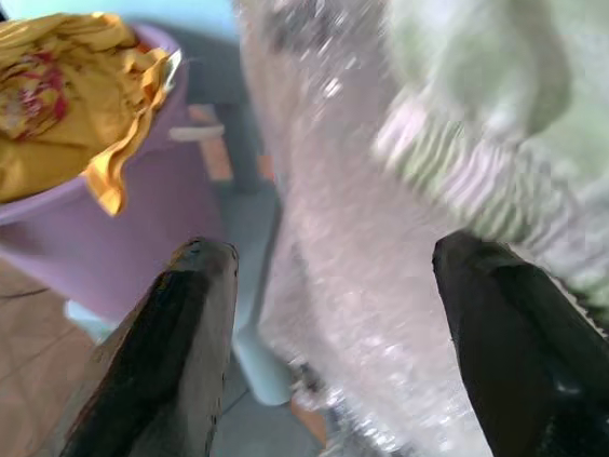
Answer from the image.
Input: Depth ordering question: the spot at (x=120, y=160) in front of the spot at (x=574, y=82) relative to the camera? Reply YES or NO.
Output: NO.
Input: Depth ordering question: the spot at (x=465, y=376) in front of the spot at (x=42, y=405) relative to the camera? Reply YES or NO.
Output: YES.
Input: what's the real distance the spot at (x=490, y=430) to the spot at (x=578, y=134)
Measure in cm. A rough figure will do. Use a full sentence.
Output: The Euclidean distance from the spot at (x=490, y=430) to the spot at (x=578, y=134) measures 5 centimetres.
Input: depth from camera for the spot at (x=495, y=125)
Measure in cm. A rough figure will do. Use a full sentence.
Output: From the lens, the spot at (x=495, y=125) is about 8 centimetres away.
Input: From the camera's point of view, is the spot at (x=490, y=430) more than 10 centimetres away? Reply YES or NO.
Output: NO.
